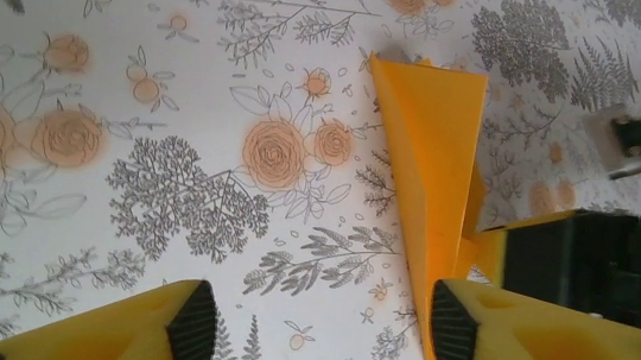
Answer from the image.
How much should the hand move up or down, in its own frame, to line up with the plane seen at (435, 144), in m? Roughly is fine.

down by 0.06 m

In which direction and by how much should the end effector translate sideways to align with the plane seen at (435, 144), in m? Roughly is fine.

right by 0.07 m

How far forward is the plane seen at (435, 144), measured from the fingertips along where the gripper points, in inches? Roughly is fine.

7 in

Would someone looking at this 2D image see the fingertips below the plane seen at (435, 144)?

yes

